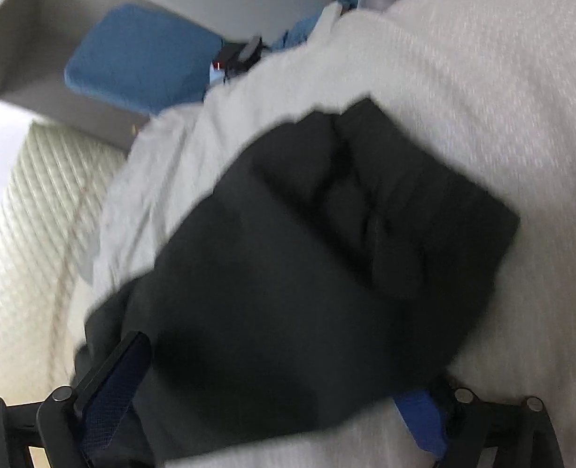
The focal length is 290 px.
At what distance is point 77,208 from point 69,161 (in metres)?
0.184

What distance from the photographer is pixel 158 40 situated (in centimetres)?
62.6

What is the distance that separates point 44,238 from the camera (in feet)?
2.474

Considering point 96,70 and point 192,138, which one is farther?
point 96,70

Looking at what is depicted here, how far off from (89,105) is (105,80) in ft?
1.449

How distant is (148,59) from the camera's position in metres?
0.616

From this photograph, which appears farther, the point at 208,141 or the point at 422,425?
the point at 208,141

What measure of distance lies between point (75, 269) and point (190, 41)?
2.840 feet

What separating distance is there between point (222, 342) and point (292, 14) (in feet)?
4.102

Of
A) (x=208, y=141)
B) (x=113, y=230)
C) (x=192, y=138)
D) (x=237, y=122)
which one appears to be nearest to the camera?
(x=237, y=122)

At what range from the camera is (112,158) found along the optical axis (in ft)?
2.989

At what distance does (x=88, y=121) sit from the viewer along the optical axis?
33.68 inches

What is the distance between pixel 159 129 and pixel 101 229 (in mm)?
262

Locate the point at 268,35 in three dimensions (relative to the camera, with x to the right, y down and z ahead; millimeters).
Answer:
(-51, -711, 854)

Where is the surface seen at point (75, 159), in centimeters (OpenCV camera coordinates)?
(-76.4, -29.1, 81.9)

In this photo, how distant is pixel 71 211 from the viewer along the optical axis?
0.815 meters

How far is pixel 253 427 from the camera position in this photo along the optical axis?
0.293ft

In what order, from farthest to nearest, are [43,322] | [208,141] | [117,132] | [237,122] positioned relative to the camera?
[117,132] > [43,322] > [208,141] > [237,122]

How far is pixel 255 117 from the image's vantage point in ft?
0.802

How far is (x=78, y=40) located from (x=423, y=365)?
4.600 feet

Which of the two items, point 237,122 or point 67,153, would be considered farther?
point 67,153

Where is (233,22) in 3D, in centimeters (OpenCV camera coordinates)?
(-16.2, -72.2, 77.1)

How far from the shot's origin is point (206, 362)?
106mm
